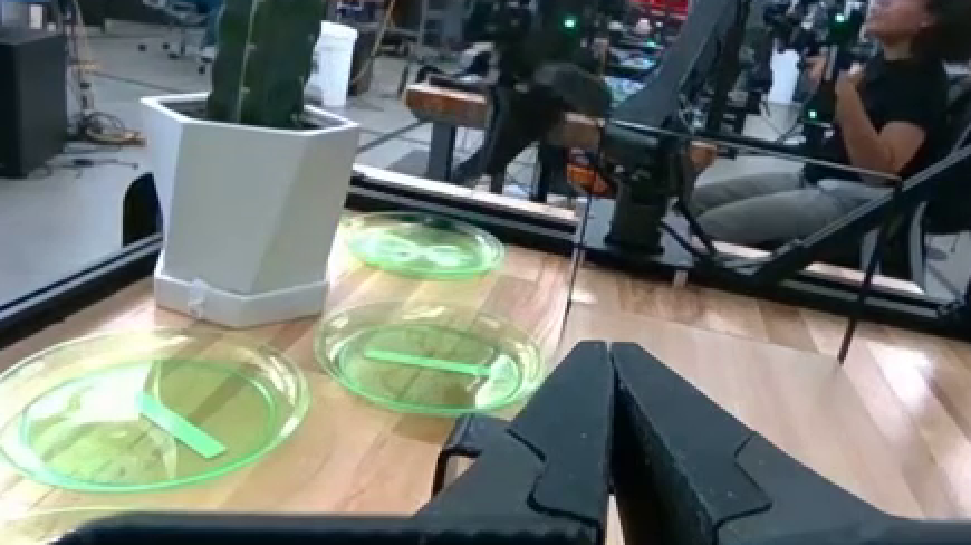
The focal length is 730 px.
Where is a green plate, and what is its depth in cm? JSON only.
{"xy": [434, 358], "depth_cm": 51.4}
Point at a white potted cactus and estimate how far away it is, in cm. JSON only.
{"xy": [248, 150], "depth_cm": 46.4}
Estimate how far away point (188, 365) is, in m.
0.449
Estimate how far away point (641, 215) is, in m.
0.751
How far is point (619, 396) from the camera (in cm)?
8.6
